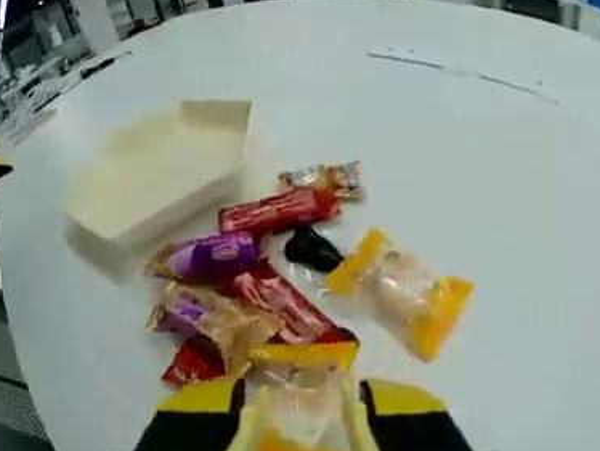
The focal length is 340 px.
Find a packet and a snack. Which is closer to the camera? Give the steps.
Packet: pixel (416, 304), depth ≈ 16.6 cm
Snack: pixel (299, 207), depth ≈ 23.1 cm
Compare the depths: 16.6 < 23.1
Closer: packet
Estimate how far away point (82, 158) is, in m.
0.41
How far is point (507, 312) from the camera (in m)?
0.16
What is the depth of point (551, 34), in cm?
51.9
